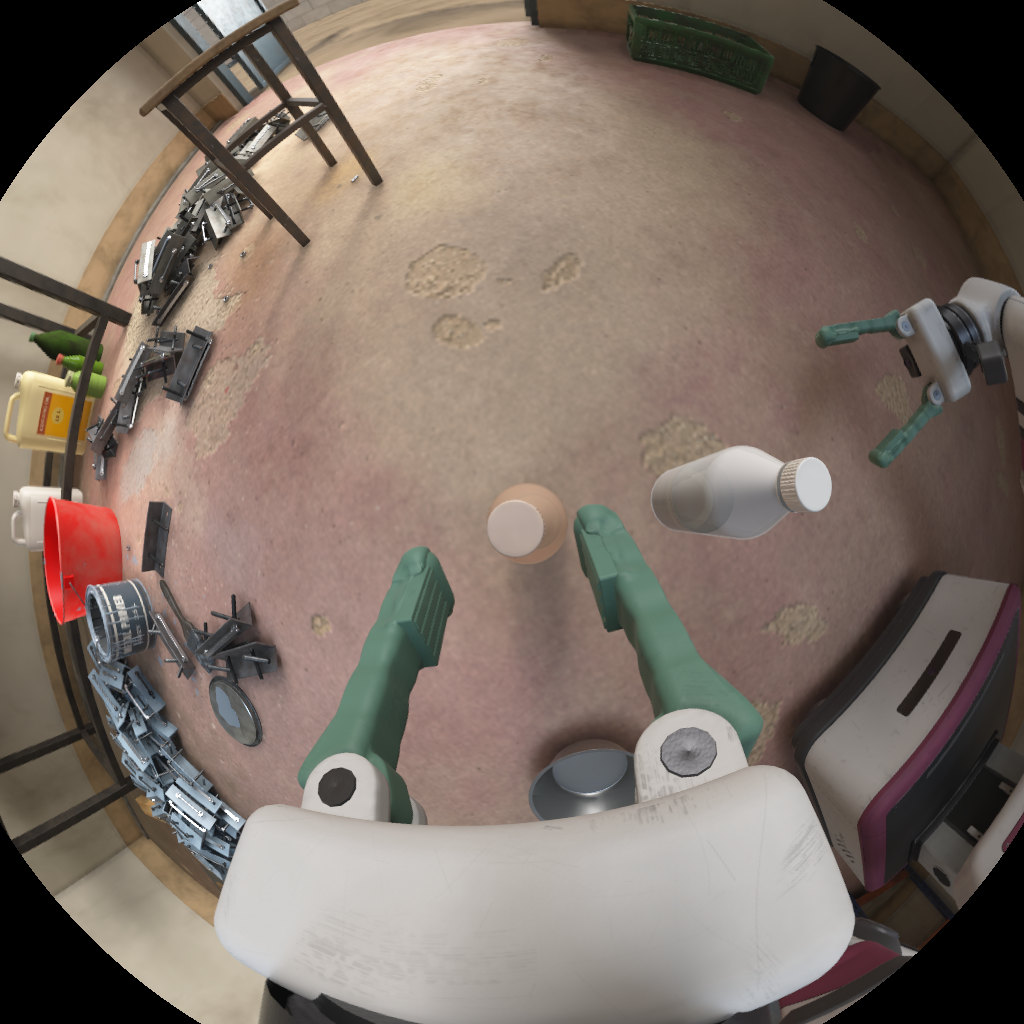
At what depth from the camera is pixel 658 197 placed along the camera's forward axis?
1.259ft

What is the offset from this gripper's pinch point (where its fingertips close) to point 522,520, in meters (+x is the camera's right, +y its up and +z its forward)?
(0.006, 0.015, 0.042)

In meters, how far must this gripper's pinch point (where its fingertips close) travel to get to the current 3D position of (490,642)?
0.305

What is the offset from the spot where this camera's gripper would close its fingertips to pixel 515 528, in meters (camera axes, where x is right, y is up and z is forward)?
(0.002, 0.011, 0.043)

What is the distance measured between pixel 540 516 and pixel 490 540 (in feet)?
0.090

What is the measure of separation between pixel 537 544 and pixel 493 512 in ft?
0.088

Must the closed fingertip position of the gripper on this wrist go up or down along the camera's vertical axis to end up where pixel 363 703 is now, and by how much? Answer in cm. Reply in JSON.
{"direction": "down", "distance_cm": 2.7}

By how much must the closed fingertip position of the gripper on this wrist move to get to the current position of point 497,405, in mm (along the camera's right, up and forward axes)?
(-16, 143, 273)

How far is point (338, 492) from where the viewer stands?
0.428 m

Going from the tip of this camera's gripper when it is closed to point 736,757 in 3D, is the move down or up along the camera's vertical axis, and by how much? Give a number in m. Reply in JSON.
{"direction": "down", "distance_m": 0.019}

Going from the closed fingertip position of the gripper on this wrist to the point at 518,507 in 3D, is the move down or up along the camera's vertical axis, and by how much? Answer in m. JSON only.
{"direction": "up", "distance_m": 0.021}

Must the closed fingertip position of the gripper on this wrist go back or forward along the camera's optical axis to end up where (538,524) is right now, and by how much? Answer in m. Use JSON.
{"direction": "forward", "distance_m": 0.042}

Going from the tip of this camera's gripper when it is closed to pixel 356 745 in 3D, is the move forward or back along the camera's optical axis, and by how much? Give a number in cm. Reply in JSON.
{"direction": "back", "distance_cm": 7.2}

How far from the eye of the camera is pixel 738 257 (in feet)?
1.220

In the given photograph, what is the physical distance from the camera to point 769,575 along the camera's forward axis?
37.1 cm

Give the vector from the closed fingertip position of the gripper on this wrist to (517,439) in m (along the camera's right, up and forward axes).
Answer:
(0.007, 0.101, 0.270)

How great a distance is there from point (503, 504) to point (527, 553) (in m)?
0.027

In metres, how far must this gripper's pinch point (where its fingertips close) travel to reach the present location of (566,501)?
0.273

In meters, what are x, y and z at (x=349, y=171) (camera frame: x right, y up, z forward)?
(-0.328, 0.688, 0.443)

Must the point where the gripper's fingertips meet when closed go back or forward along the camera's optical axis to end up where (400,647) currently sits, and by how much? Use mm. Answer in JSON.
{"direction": "back", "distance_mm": 38}
